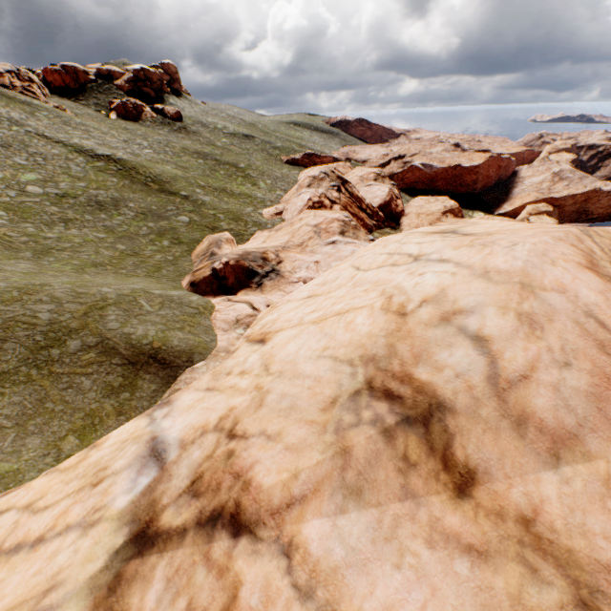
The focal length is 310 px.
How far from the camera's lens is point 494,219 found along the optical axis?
45.2 meters

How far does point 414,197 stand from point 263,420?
72.5 meters

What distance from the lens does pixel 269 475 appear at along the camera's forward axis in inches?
117

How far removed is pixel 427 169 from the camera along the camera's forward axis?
224ft

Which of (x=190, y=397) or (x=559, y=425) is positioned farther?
(x=190, y=397)

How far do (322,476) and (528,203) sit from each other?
264 feet

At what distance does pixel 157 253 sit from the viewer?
91.8 ft

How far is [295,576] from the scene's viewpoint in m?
2.46

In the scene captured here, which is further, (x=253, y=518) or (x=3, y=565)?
(x=3, y=565)

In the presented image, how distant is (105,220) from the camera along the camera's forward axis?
29531 mm

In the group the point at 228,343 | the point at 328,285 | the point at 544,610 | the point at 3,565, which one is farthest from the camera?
the point at 228,343

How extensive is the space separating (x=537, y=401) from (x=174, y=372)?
621 inches

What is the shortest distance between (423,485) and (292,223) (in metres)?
34.0

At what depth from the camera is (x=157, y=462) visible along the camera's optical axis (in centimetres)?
358

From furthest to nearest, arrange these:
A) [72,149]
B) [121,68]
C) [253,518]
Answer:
[121,68] > [72,149] > [253,518]

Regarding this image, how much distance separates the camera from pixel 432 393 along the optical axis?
312 centimetres

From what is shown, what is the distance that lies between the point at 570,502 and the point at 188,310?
20.3 metres

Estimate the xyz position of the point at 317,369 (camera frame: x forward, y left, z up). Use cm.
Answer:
(399, -16, -84)

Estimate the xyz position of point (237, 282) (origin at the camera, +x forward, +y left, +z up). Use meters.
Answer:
(25.23, 5.64, 1.93)

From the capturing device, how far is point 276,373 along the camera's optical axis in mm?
4195

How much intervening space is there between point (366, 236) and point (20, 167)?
35.5 metres

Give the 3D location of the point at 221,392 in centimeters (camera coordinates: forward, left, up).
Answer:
(425, 116, -121)

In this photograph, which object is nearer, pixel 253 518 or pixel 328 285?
pixel 253 518
